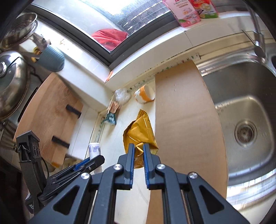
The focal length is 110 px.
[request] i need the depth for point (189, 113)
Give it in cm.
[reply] 23 cm
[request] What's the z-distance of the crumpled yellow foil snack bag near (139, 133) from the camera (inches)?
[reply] 5 in
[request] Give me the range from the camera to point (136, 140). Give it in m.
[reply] 0.13 m
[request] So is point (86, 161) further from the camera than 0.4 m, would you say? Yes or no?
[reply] no
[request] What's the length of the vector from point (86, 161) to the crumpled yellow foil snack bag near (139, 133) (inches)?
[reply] 5 in
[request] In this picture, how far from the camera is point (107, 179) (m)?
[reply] 0.06 m
